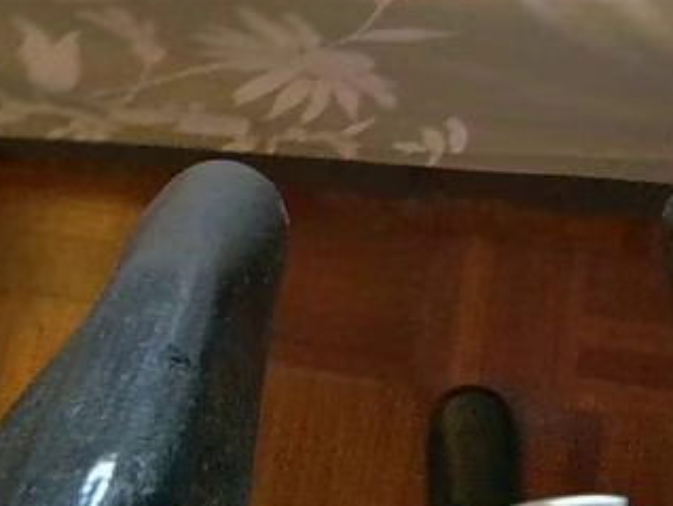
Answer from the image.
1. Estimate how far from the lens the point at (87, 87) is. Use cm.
40.8
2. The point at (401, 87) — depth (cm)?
37.5
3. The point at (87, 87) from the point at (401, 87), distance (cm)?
15.0
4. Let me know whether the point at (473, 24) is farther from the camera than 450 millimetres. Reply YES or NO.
NO.
